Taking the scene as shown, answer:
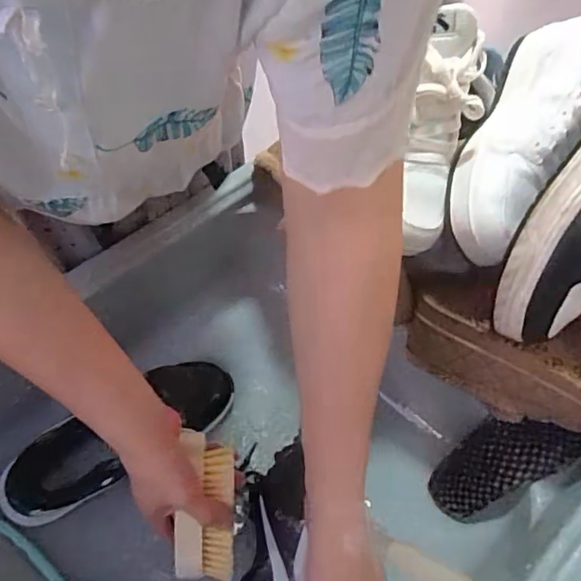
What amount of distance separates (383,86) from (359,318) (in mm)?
151

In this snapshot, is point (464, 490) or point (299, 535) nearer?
point (299, 535)

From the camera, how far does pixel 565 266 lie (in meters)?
0.430

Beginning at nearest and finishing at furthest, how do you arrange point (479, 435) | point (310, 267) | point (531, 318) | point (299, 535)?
point (310, 267)
point (531, 318)
point (299, 535)
point (479, 435)

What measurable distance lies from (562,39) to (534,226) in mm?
210

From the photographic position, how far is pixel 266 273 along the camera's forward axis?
0.711 metres

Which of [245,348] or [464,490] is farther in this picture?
[245,348]

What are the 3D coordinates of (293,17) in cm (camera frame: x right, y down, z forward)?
(0.1, -13.1, 25.0)

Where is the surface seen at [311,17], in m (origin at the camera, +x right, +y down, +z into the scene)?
(0.009, -0.129, 0.246)

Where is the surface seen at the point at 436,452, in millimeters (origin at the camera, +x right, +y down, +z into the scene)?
(164, 185, 623)

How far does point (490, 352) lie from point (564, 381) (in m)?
0.064

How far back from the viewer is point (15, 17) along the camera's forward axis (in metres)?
0.205

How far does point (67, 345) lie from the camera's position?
0.382 metres

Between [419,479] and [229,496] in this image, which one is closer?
[229,496]

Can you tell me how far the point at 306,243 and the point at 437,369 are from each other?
25.3 centimetres

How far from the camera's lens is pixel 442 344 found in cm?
53.2

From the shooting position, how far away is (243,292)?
70.5 cm

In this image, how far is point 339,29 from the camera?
0.813 feet

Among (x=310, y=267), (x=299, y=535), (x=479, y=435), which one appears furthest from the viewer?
(x=479, y=435)

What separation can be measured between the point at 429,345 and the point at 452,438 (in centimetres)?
13.1

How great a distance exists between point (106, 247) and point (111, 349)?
0.579 feet

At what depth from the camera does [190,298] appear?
0.688 m

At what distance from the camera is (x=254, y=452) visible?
0.640m
